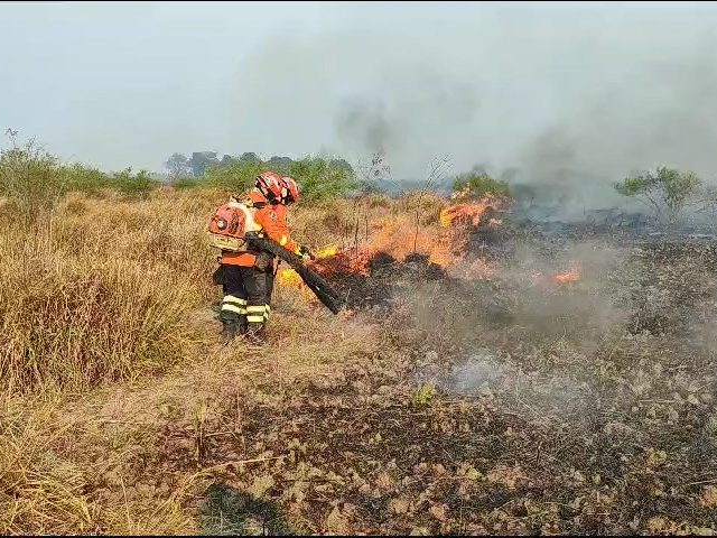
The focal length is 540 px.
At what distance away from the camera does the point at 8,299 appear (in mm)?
4560

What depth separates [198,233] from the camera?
840cm

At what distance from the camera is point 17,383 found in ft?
14.4

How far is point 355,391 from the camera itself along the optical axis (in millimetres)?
4727

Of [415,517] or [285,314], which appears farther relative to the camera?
[285,314]

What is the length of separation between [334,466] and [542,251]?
768cm

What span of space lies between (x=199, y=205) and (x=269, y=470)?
11805 mm

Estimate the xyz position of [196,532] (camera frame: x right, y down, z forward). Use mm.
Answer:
(-863, 1407, 2863)

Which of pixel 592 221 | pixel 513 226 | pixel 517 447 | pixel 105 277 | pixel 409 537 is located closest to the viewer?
pixel 409 537

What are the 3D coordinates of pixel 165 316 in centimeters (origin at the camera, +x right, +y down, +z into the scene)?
(-188, 46, 522)

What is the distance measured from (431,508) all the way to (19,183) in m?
10.1

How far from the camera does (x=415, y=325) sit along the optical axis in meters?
6.47

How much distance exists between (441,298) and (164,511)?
4.93m

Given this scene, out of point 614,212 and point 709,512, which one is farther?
point 614,212

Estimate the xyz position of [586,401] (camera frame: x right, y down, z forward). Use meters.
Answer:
(1.87, 1.09, 4.38)

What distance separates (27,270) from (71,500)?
8.28 feet

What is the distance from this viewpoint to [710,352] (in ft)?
17.4

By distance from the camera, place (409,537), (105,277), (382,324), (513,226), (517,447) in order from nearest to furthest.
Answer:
(409,537), (517,447), (105,277), (382,324), (513,226)

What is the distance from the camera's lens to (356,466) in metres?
3.55

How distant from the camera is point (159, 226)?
27.0ft

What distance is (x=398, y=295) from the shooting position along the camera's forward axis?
760 cm

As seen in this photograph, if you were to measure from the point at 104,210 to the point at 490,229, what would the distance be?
860cm

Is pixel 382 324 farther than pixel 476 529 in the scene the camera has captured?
Yes
